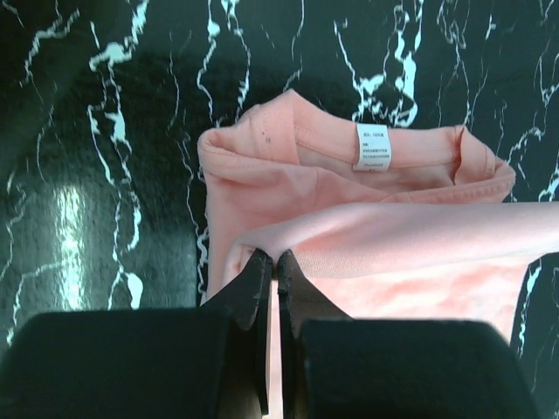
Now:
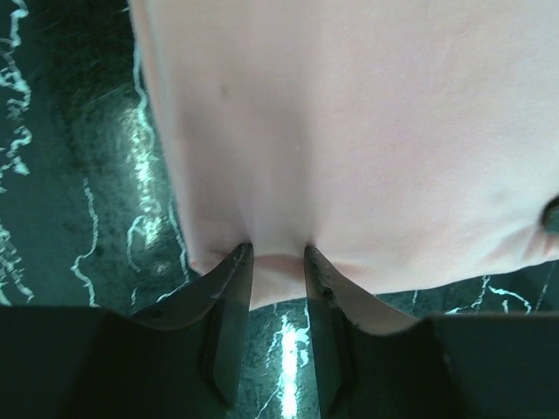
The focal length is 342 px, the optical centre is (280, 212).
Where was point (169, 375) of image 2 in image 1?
on the gripper
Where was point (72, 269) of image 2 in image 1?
out of view
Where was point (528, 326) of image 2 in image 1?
on the gripper
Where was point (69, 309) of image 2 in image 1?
on the gripper
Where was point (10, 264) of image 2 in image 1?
out of view
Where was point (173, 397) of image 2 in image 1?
on the gripper
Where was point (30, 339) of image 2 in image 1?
on the gripper
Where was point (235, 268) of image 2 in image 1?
on the gripper
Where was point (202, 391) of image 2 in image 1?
on the gripper
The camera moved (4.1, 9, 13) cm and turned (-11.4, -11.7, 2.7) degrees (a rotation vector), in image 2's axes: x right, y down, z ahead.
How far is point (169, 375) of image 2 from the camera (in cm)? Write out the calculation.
Match in image 1: it moves with the camera, so can't triangulate
Depth by eye ≈ 5.1 cm
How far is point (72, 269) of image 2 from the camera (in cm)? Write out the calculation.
Match in image 1: out of view, so can't triangulate
Depth by eye ≈ 14.8 cm
